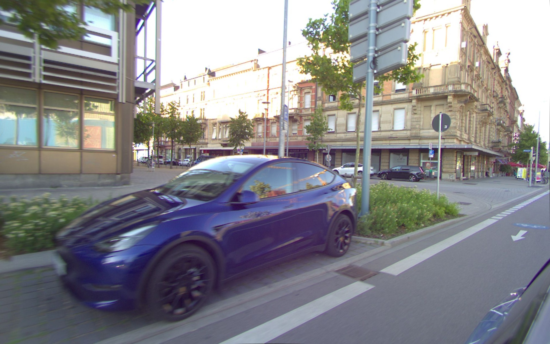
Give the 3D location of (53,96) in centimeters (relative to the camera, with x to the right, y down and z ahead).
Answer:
(-830, -266, 1082)

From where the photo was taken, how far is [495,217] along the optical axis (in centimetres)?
853

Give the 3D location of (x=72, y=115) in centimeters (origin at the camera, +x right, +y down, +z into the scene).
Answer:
(-779, -200, 1114)

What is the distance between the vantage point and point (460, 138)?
29.6 metres

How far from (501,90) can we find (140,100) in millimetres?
59100

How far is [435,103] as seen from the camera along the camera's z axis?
29.0 metres

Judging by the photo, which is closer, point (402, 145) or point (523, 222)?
point (523, 222)

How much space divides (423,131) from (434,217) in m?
25.3

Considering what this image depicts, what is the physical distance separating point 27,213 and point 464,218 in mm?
10260

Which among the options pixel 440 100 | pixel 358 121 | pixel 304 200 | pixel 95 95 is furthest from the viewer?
pixel 358 121

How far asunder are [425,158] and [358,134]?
7.92m

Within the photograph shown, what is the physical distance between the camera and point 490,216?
8589 millimetres

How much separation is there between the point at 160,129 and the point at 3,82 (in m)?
31.3

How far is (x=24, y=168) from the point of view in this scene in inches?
400

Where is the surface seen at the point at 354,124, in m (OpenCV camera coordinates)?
(10.28, -5.18, 35.02)

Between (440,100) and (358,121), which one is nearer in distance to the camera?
(440,100)

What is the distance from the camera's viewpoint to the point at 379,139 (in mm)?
32776

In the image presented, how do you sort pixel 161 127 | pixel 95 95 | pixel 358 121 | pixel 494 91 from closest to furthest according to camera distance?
pixel 95 95, pixel 358 121, pixel 161 127, pixel 494 91

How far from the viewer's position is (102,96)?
11.6m

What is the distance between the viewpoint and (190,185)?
14.1 ft

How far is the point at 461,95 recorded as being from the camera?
2754cm

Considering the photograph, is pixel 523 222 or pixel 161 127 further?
pixel 161 127

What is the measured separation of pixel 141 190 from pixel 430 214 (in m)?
6.65
